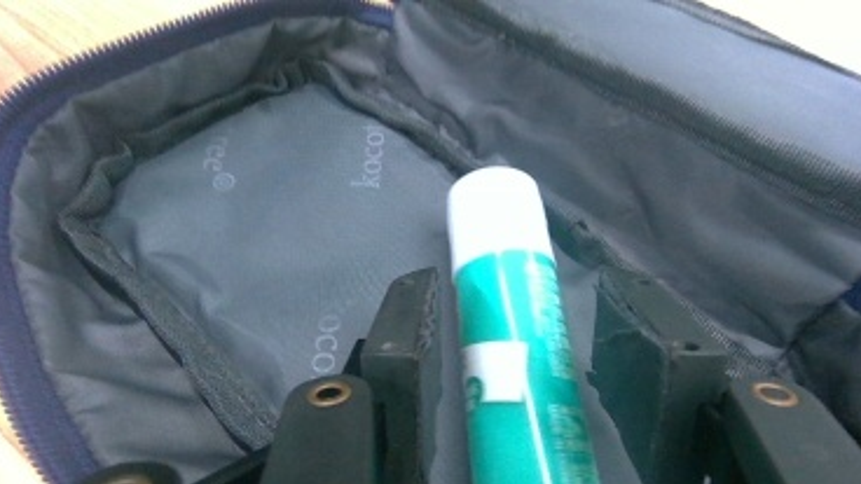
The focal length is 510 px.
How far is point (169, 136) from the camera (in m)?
0.156
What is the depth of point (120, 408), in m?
0.103
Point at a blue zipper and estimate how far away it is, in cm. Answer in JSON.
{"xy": [52, 438], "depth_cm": 8.9}
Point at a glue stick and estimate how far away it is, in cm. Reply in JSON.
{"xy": [534, 473], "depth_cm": 7.6}
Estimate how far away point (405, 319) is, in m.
0.080
